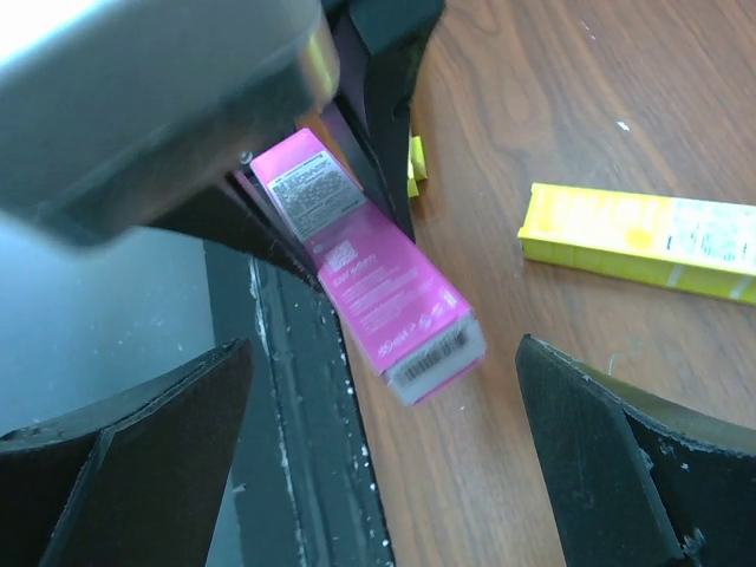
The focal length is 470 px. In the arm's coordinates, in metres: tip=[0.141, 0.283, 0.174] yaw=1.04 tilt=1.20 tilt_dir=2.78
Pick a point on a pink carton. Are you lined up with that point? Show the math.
Pink carton: at (416, 330)
Going straight down, the gripper lands at: (387, 348)
Gap right in the image ≈ 0.009 m
Gap up in the image ≈ 0.006 m
Image right, in the arm's axes = (cos(yaw), sin(yaw)) = (cos(1.04), sin(1.04)) = (0.506, 0.862)
Image up, in the arm's axes = (-sin(yaw), cos(yaw)) = (-0.862, 0.506)
Move = gap right × image right + gap up × image up = 0.009 × (0.506, 0.862) + 0.006 × (-0.862, 0.506) = (-0.001, 0.011) m
Goal = tip + move = (0.141, 0.283) + (-0.001, 0.011) = (0.140, 0.294) m
Distance to move = √((-0.001)² + 0.011²) = 0.011 m
Lined up (within 0.02 m)? 0.011 < 0.02, so yes
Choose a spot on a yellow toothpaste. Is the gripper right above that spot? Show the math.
Yellow toothpaste: at (686, 245)
Going straight down, the gripper lands at: (387, 348)
Gap right in the image ≈ 0.115 m
Gap up in the image ≈ 0.065 m
Image right, in the arm's axes = (cos(yaw), sin(yaw)) = (cos(1.04), sin(1.04)) = (0.506, 0.862)
Image up, in the arm's axes = (-sin(yaw), cos(yaw)) = (-0.862, 0.506)
Move = gap right × image right + gap up × image up = 0.115 × (0.506, 0.862) + 0.065 × (-0.862, 0.506) = (0.002, 0.132) m
Goal = tip + move = (0.141, 0.283) + (0.002, 0.132) = (0.143, 0.415) m
Distance to move = √(0.002² + 0.132²) = 0.132 m
Lined up (within 0.02 m)? 0.132 ≥ 0.02, so no
